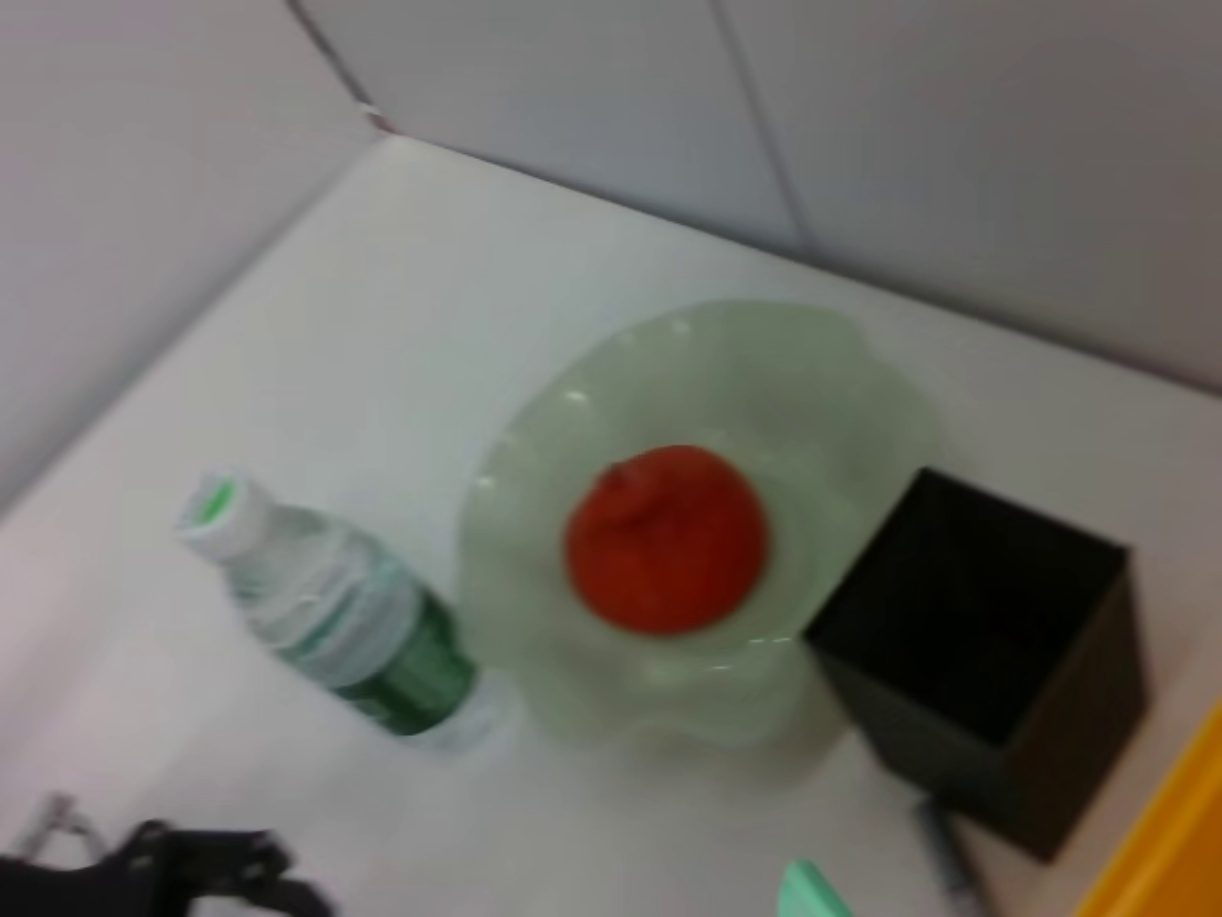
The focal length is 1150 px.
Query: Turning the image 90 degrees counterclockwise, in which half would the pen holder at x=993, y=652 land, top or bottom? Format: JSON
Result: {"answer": "top"}
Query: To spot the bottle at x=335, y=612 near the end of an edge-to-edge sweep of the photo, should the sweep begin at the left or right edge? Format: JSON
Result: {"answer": "right"}
